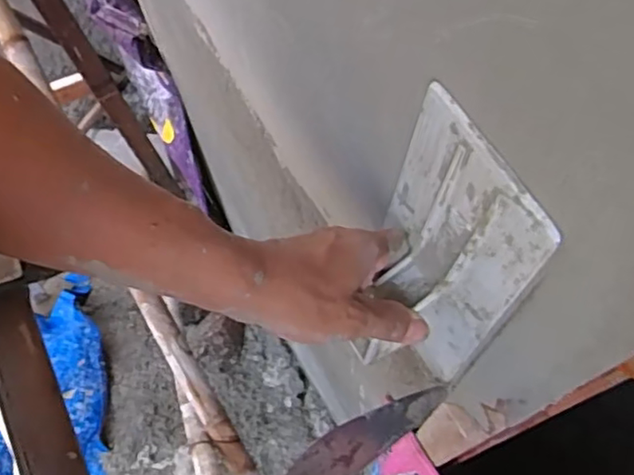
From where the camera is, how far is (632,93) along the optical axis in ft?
0.553

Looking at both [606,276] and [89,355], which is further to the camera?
[89,355]

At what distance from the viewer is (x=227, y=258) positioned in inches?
12.41

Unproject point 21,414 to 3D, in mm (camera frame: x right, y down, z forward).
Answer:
(-226, 136, 470)

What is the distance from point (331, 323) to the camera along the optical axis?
33.6 centimetres

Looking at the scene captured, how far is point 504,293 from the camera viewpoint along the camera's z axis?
0.985 feet

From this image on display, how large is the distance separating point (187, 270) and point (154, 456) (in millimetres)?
1745

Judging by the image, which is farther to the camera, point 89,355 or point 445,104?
point 89,355

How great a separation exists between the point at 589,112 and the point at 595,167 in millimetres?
20

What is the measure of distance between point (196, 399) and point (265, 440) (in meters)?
0.954

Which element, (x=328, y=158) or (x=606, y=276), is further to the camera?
(x=328, y=158)

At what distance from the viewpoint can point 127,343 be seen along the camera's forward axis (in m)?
2.094

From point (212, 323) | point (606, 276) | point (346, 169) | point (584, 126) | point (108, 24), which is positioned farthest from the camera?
point (212, 323)

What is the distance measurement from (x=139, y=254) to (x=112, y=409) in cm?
180.9

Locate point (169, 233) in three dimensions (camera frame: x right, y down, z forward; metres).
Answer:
(-0.072, -0.002, 0.300)

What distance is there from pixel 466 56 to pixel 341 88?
137mm

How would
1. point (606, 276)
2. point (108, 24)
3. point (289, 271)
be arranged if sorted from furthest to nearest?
point (108, 24)
point (289, 271)
point (606, 276)

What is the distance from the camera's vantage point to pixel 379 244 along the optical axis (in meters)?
0.358

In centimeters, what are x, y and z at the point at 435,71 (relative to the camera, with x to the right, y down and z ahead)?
(5.0, -6.9, 25.6)

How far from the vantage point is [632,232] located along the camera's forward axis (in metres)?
0.199

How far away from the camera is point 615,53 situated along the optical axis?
167 mm

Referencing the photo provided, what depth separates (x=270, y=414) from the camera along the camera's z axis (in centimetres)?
202.6

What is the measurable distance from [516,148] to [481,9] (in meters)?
0.054
